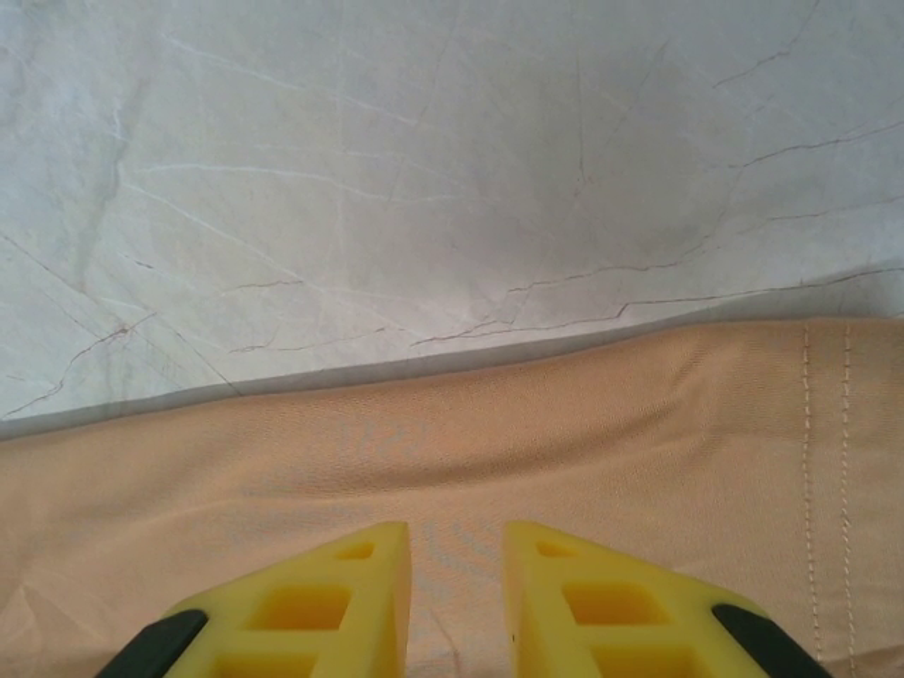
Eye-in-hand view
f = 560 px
tool tip to the cloth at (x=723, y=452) along axis (meters): 0.035
lateral gap from the jaws to the cloth (meters; use signs: + is right): 0.062
